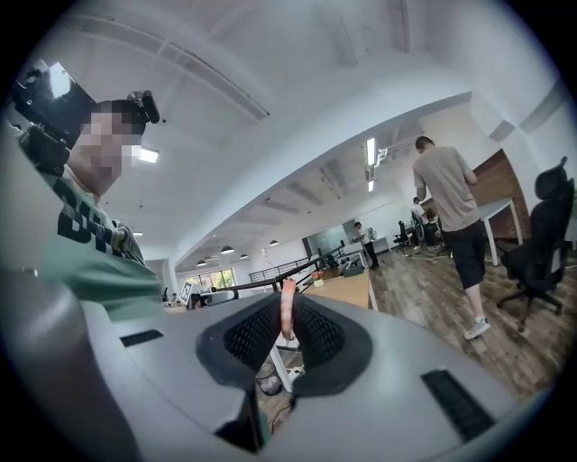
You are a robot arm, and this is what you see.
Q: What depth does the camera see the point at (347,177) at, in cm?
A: I'd say 498.0 cm.
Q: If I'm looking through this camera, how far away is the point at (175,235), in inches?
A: The point at (175,235) sits about 168.7 in away.
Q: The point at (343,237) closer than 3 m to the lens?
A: no
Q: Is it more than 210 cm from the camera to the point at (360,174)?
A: yes
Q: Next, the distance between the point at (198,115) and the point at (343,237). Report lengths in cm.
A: It's about 742.5 cm.
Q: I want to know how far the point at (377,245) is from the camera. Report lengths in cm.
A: Maybe 583.9 cm.
